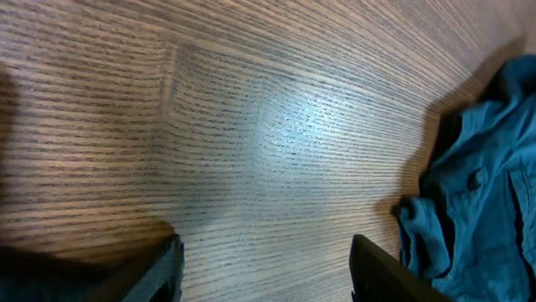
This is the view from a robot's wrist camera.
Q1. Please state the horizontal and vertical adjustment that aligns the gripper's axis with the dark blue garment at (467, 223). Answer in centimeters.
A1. right 15.0 / down 6.6

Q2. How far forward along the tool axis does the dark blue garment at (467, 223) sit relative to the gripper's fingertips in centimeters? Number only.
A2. 8.8

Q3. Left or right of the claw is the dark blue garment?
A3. right

